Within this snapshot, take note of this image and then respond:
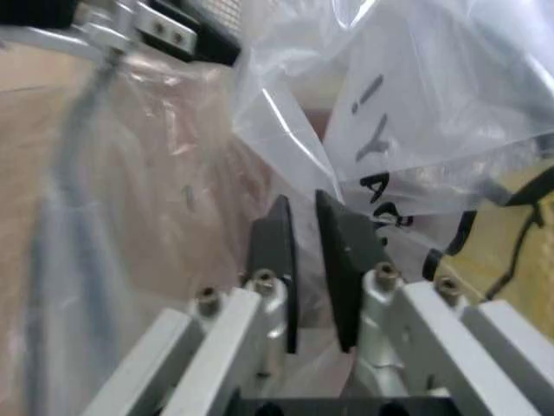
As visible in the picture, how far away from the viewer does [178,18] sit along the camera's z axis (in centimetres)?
15.0
